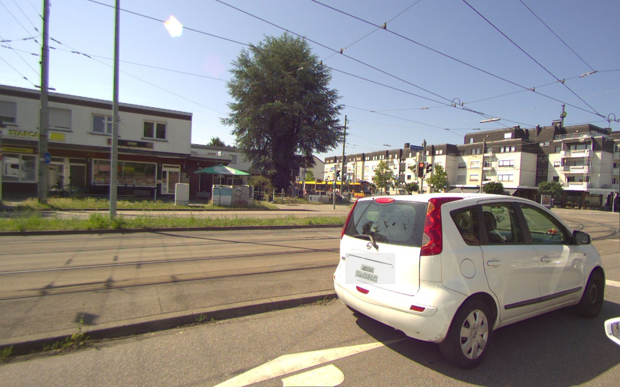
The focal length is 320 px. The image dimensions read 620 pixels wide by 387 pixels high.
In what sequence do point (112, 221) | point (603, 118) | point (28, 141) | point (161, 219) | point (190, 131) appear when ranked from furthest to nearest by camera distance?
1. point (190, 131)
2. point (28, 141)
3. point (603, 118)
4. point (161, 219)
5. point (112, 221)

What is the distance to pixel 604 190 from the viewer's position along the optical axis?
55.3 metres

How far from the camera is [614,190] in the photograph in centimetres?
5484

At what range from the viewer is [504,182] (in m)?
63.2

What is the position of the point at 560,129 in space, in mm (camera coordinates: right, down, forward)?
(50865, -12987, 65134)

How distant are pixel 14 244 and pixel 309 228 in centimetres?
789

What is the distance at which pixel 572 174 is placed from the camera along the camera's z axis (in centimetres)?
6294

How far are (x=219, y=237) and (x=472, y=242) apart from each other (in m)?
7.14

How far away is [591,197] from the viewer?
57636 mm

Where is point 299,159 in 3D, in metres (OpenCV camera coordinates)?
(-1.53, -4.31, 39.09)

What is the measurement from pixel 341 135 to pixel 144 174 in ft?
74.6

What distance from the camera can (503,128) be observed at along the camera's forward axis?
219 feet

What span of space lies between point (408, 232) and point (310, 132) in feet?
107

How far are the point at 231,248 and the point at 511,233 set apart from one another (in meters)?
5.86

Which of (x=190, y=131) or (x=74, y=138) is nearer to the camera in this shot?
(x=74, y=138)

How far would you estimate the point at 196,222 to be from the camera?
34.1 ft

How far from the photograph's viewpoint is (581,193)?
2272 inches

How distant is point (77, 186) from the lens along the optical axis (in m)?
20.2

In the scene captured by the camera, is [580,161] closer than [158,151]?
No

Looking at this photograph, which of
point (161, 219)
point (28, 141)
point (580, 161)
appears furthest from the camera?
point (580, 161)

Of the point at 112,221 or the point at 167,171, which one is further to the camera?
the point at 167,171

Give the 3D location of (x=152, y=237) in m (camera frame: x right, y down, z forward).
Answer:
(-4.29, 1.07, 8.53)

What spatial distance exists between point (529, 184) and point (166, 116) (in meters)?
63.6
